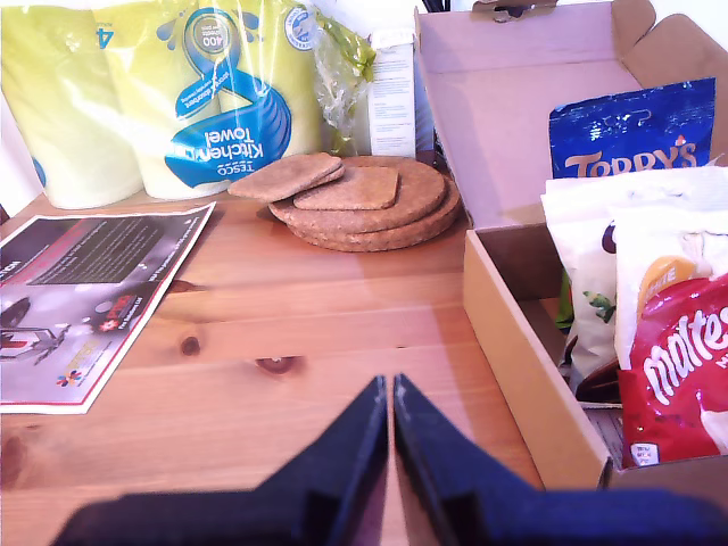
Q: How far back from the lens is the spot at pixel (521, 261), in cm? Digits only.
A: 37
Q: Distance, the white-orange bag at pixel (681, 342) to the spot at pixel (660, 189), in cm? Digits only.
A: 9
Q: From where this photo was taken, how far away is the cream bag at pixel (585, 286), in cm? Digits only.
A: 29
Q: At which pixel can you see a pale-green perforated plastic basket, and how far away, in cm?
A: pale-green perforated plastic basket not found
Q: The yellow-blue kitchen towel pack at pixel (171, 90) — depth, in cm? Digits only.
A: 52
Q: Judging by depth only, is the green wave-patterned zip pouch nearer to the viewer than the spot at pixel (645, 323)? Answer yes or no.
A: not visible
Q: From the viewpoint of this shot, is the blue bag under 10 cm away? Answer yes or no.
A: no
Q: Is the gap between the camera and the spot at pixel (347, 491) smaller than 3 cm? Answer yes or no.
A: no
